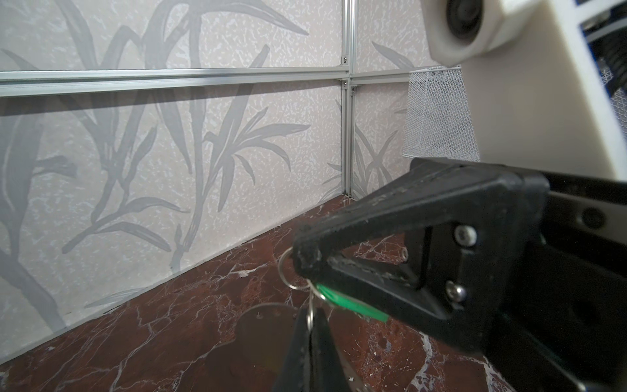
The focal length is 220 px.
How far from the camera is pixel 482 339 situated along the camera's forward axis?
83 millimetres

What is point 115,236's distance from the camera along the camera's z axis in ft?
1.474

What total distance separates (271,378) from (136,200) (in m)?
0.413

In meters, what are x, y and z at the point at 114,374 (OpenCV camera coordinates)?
(-0.305, 0.258, 0.338)

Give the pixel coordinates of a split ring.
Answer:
[283, 271]

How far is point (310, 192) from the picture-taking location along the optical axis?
773mm

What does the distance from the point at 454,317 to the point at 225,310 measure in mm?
437

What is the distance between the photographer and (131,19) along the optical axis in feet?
1.251

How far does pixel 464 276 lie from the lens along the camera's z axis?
0.261 feet

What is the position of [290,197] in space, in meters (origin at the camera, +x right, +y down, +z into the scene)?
(-0.073, 0.006, 0.722)

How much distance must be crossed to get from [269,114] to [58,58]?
379 mm

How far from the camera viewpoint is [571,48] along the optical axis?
6.4 cm

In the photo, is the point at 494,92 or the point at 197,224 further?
the point at 197,224

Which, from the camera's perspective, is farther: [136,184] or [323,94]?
[323,94]

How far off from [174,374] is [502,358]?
426 millimetres

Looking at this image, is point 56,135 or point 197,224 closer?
point 56,135

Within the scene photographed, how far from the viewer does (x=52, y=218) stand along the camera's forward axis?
38.5cm

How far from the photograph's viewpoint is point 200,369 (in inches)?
13.26
